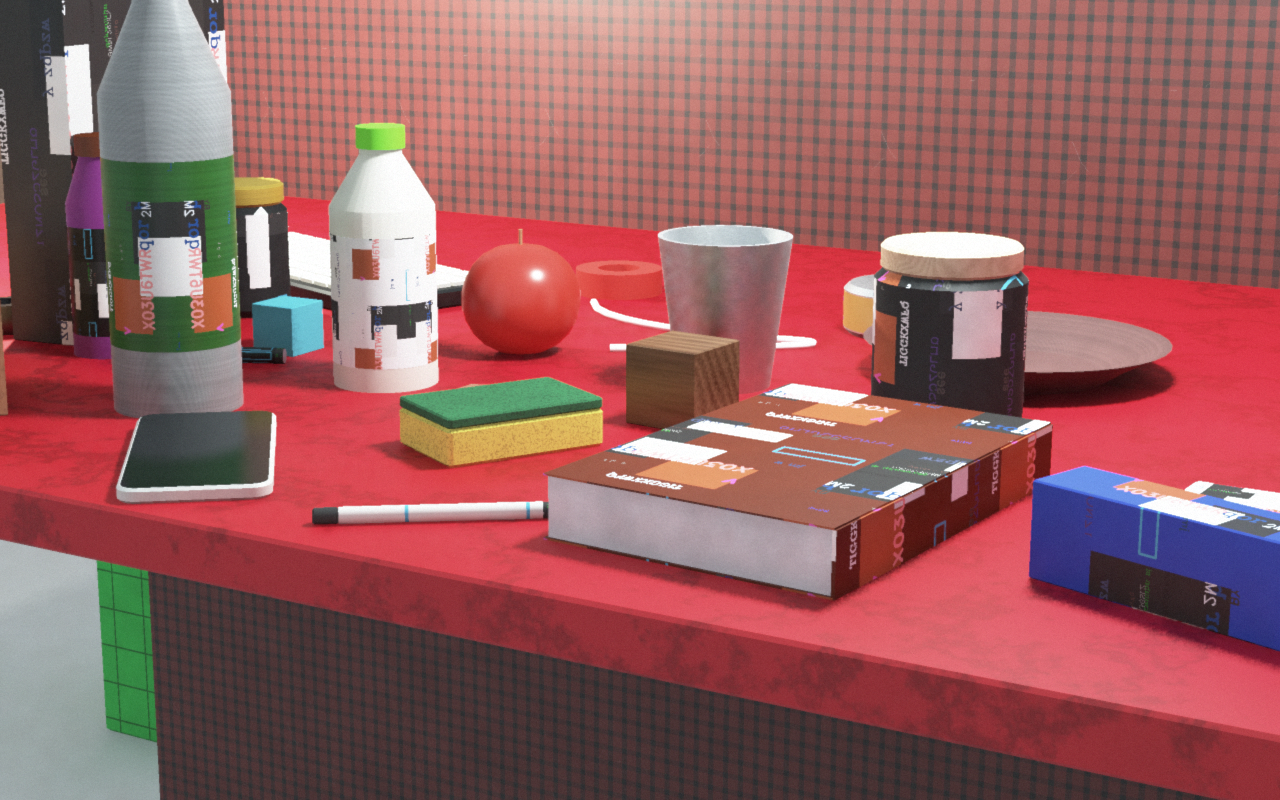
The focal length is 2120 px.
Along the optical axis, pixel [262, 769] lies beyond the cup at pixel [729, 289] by 1.0 m.
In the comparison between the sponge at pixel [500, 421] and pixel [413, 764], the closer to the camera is the sponge at pixel [500, 421].
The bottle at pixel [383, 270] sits 1.3 m from the camera.
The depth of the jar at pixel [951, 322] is 1.2 m.
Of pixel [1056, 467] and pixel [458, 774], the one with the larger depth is pixel [458, 774].
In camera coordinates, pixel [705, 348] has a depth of 1.2 m.
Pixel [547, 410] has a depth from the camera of 1.2 m.
